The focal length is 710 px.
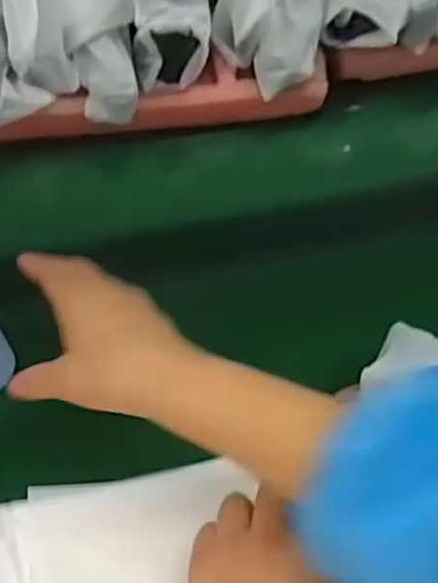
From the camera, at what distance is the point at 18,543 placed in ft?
1.290

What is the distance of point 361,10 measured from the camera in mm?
733

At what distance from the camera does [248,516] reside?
38.3cm

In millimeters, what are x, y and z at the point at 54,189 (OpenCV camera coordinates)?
(-178, -108, 780)

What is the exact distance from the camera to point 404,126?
0.840 meters

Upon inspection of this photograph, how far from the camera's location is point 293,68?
0.716 metres

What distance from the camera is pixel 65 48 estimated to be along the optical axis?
0.698 meters

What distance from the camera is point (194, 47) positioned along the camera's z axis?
0.702 m

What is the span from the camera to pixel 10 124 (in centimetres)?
66.9

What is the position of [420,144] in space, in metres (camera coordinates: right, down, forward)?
(0.209, -0.149, 0.859)

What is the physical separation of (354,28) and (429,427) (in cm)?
54.6

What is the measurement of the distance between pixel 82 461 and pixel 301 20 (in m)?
0.456

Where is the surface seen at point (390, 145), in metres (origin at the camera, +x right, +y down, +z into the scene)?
(0.178, -0.148, 0.855)

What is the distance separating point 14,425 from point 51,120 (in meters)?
0.305

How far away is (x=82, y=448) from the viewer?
54.4cm
